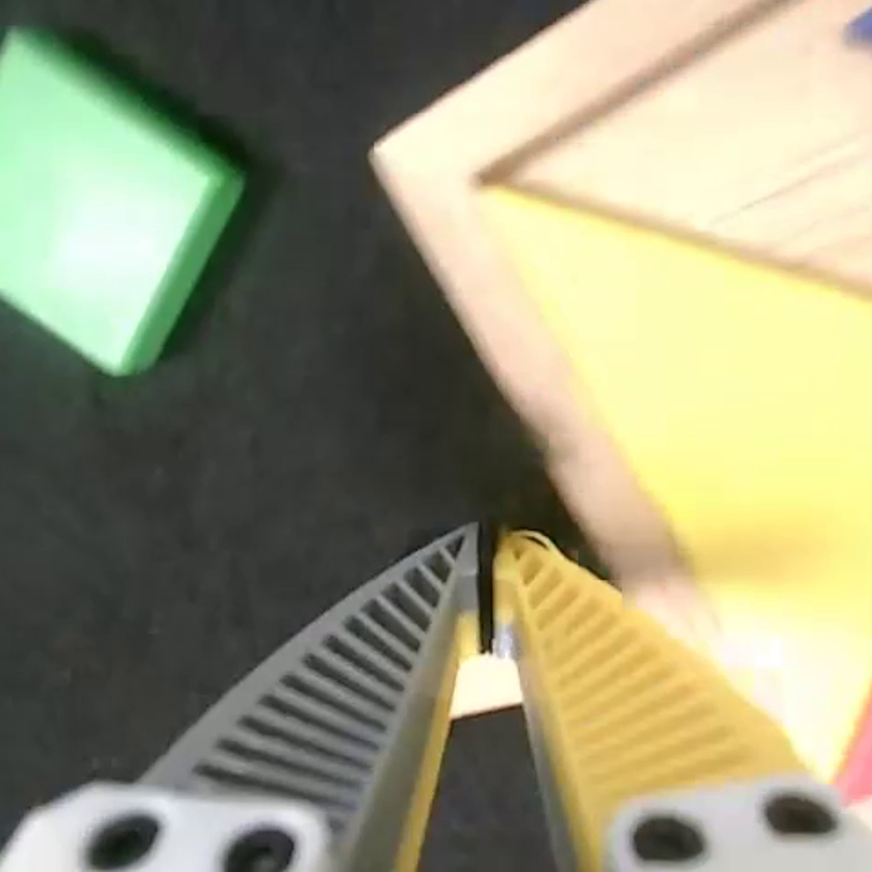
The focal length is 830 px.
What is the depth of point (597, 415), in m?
0.112
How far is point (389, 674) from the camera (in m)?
0.094
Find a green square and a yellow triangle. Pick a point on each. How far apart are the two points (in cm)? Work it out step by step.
Green square: at (97, 207), depth ≈ 11.7 cm
Yellow triangle: at (801, 420), depth ≈ 10.8 cm
Gap in the image plane ≈ 10.0 cm
Depth gap = 11.7 - 10.8 = 0.9 cm
Straight-line distance = sqrt(gap in the image plane^2 + depth gap^2) = sqrt(10.0^2 + 0.9^2) = 10.0 cm
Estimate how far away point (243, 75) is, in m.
0.113
